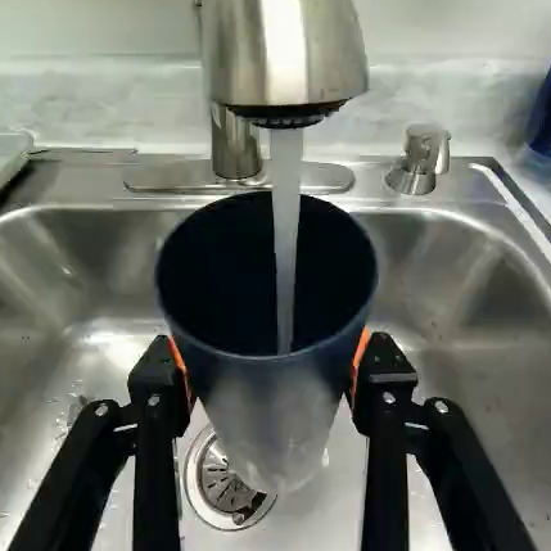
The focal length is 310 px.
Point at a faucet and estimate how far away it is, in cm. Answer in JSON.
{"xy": [280, 37], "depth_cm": 8.3}
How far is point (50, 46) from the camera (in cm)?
34.4
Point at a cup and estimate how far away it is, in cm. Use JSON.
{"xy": [203, 272], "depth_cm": 14.4}
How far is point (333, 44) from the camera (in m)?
0.083
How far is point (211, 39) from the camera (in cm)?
9.4
